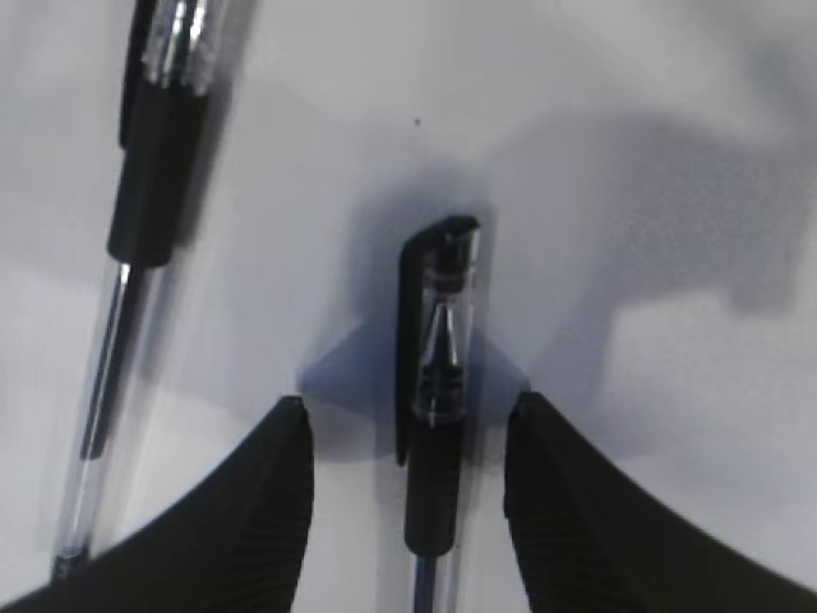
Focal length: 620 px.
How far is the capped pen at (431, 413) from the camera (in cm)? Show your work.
Physical span ≈ 1.3 cm
Opposite edges: (395, 410), (465, 416)
Span in the image = √((465 − 395)² + (416 − 410)²) = 70 px
Depth = focal length × physical span ÷ span in the image = 620 × 1.3 ÷ 70 = 11.5 cm
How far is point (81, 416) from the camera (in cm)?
12.7
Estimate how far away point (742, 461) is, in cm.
12.1
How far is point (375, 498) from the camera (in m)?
0.130
